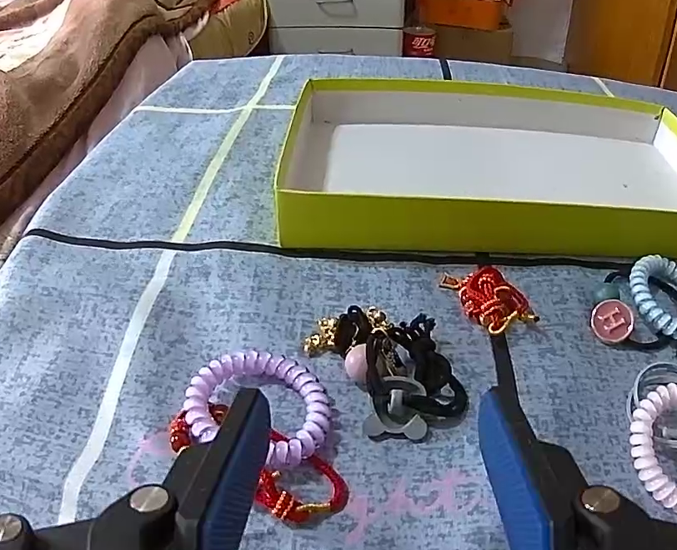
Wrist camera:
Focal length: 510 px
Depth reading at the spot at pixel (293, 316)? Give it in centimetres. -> Approximately 21.8cm
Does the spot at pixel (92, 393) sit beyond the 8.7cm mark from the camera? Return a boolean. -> True
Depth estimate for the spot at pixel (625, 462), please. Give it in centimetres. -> Approximately 15.8cm
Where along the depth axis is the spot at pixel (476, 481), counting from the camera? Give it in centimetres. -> Approximately 15.7cm
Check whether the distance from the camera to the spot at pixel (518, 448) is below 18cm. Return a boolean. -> True
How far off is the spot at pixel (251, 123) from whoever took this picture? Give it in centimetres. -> Approximately 35.1cm
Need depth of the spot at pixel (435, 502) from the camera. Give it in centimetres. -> Approximately 15.3cm
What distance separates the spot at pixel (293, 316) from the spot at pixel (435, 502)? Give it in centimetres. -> Approximately 9.9cm
